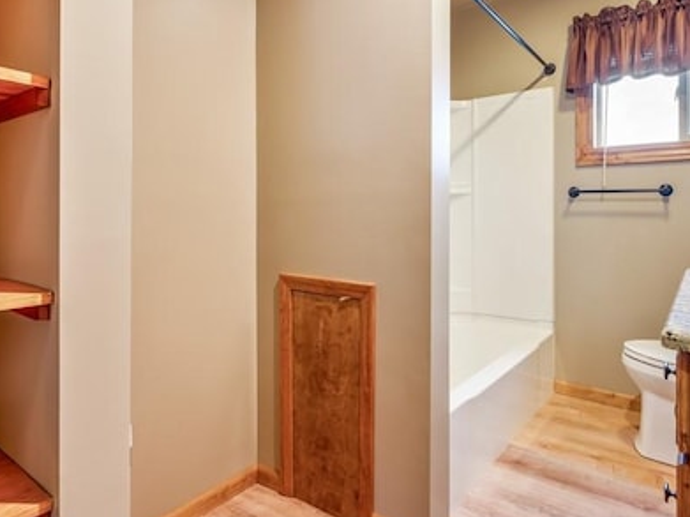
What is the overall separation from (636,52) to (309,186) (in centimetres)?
204

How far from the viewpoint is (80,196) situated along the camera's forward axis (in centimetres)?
87

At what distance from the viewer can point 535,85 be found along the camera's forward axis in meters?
2.80

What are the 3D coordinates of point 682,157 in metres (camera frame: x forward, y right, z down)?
(2.35, 1.87, -0.56)

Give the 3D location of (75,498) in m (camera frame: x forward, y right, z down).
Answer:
(0.90, -0.48, 0.43)

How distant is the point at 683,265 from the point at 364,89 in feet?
6.78

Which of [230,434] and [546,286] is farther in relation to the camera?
[546,286]

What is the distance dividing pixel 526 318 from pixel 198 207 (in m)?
2.14

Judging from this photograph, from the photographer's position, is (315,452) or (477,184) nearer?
(315,452)

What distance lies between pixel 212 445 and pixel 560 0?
3.07 meters

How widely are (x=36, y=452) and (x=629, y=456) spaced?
236cm

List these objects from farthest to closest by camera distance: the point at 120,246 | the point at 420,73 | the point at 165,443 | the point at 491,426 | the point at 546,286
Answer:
the point at 546,286 > the point at 491,426 > the point at 165,443 > the point at 420,73 > the point at 120,246

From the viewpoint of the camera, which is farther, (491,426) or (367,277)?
(491,426)

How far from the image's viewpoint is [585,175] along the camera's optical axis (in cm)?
267

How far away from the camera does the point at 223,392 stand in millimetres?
1942

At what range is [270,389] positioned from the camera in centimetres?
202

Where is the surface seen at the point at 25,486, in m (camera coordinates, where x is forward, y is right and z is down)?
(0.93, -0.58, 0.41)

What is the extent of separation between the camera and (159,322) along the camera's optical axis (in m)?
1.70

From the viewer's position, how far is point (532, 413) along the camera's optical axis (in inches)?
102

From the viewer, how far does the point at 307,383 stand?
1879mm

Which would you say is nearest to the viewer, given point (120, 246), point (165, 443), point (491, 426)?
point (120, 246)

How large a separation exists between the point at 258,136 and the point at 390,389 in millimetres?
1163

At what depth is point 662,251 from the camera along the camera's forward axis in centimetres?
245
